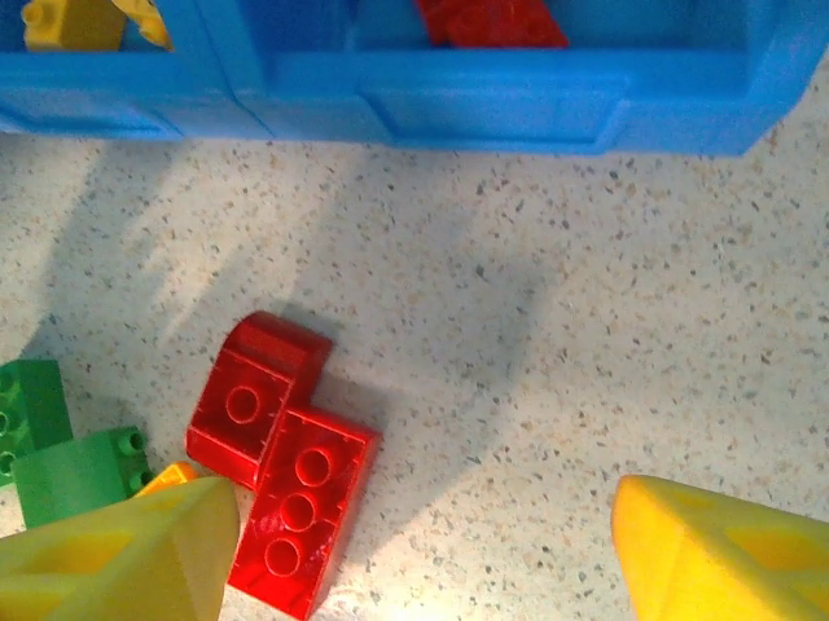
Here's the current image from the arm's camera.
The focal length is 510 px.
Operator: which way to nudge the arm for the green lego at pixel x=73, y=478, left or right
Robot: left
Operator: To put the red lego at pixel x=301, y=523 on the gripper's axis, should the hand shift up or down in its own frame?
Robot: down
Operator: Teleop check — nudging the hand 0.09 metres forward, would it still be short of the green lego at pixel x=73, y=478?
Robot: Nope
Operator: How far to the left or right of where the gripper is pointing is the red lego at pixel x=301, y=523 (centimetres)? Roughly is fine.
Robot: left by 4
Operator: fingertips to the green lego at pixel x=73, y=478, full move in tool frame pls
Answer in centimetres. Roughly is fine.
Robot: left by 13, down by 6 and forward by 7
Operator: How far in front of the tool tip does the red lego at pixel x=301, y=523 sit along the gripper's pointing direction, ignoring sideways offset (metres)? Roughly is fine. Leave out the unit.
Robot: 0.05
